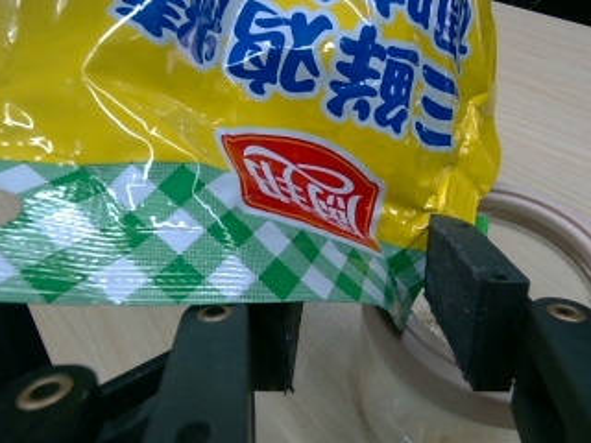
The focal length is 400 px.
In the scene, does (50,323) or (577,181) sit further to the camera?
(577,181)

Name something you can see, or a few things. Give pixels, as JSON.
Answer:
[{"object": "jar", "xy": [532, 277]}]

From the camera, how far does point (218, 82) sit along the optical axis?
9.9 centimetres

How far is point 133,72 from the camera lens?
96 mm

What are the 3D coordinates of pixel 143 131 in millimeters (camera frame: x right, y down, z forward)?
(-28, -17, 78)

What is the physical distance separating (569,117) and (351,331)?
272 mm

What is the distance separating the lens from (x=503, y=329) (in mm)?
69

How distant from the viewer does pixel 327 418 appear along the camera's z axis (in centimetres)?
17.9

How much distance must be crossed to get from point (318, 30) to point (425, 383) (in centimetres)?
9.2

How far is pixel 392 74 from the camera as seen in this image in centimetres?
10.1

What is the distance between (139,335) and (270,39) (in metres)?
0.176

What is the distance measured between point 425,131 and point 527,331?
4.8 centimetres

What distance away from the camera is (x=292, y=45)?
97 mm

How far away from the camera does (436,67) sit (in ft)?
0.346

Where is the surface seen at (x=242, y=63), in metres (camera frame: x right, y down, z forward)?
(-0.012, -0.038, 0.097)

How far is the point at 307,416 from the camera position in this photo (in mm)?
180

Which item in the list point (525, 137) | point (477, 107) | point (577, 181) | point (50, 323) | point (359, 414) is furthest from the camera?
point (525, 137)

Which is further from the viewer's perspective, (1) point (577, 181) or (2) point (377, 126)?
(1) point (577, 181)
